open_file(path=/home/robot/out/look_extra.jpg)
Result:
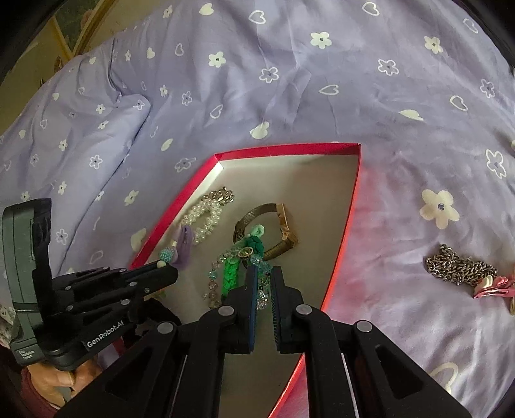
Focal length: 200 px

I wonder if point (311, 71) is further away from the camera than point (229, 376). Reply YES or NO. YES
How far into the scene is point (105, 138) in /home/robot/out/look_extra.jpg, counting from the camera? roughly 43.5 centimeters
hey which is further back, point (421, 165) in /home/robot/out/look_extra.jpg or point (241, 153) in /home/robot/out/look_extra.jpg point (241, 153) in /home/robot/out/look_extra.jpg
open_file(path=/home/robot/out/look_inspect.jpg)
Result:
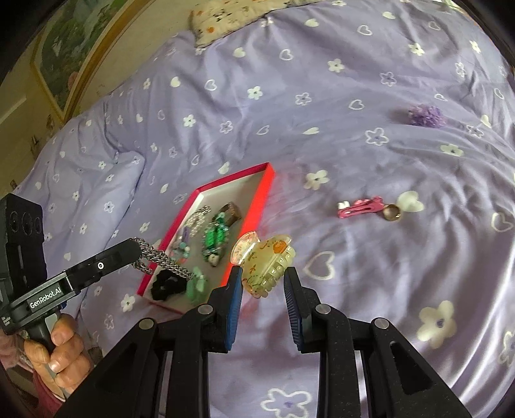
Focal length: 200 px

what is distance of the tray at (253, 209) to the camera roughly 28.7 centimeters
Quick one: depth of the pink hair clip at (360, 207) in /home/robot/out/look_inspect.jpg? roughly 22.0 centimeters
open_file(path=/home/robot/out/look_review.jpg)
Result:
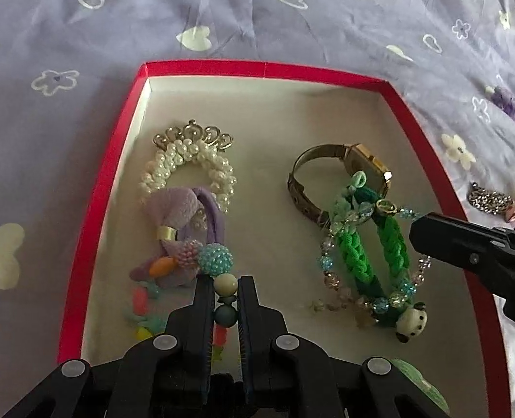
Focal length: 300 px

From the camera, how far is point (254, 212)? roughly 16.7 centimeters
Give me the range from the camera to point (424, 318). roughly 12.9 centimeters
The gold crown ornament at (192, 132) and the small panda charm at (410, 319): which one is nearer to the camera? the small panda charm
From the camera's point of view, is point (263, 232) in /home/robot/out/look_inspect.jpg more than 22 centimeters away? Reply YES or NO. YES
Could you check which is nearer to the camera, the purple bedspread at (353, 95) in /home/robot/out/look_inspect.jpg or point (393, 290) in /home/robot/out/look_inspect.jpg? point (393, 290) in /home/robot/out/look_inspect.jpg
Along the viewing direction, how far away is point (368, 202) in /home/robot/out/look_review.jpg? roughly 15.5 centimeters
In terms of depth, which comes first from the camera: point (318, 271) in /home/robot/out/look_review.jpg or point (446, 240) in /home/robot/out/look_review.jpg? point (446, 240) in /home/robot/out/look_review.jpg
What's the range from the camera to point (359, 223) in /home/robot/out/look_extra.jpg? roughly 15.2 centimeters
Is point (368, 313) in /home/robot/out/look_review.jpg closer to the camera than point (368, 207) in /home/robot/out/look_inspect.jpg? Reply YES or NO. YES
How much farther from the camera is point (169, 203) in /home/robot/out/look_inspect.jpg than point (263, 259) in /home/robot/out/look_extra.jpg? 35.9 centimeters
